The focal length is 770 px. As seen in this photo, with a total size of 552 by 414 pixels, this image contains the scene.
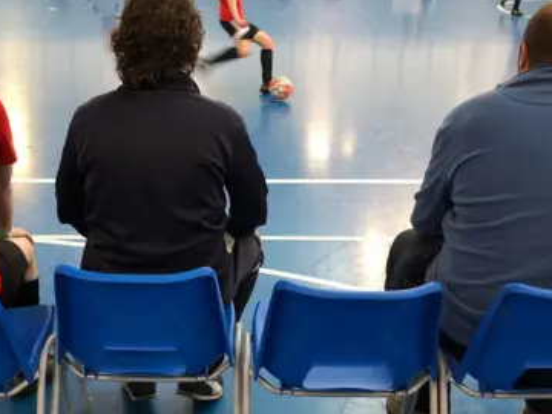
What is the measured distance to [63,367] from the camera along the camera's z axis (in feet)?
9.19

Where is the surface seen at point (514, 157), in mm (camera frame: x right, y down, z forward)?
(745, -157, 2452)

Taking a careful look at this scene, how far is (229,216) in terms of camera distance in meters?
3.00

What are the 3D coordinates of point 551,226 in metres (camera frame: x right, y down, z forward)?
(0.86, 0.06, 2.45)

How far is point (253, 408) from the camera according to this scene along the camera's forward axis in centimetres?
329

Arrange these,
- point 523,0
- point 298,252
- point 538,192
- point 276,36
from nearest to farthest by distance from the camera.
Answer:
1. point 538,192
2. point 298,252
3. point 276,36
4. point 523,0

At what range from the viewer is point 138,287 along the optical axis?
228cm

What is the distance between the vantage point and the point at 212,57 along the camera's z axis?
29.9ft

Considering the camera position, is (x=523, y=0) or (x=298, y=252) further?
(x=523, y=0)

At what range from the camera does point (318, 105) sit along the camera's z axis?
805 centimetres

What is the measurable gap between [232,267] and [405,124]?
4815 mm

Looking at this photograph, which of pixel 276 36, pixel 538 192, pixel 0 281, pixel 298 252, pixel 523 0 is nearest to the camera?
pixel 538 192

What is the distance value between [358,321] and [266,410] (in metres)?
1.12

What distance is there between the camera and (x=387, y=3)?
52.9 ft

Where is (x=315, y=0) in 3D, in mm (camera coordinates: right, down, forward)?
(830, -4408, 16430)

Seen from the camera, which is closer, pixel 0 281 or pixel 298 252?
pixel 0 281

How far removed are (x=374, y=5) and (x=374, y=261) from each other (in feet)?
39.8

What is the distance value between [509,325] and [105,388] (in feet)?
5.93

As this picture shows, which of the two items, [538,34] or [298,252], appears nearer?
[538,34]

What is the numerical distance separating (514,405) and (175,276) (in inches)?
71.4

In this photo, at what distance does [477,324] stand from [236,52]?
21.7ft

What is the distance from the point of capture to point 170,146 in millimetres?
2552

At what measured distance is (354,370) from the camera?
2.55 meters
